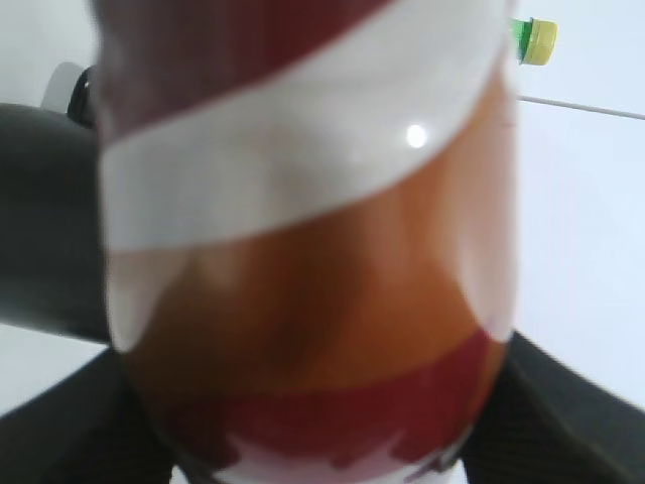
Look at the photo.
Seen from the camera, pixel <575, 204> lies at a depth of 14.1 inches.
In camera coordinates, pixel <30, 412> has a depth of 2.8 inches.
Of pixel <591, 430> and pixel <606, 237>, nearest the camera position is pixel <591, 430>.
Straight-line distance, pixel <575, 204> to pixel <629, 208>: 1.5 inches.
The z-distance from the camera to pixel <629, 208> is 14.1 inches.
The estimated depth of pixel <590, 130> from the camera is 13.6 inches.
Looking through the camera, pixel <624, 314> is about 14.8 inches away.
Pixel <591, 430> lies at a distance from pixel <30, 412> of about 3.0 inches.
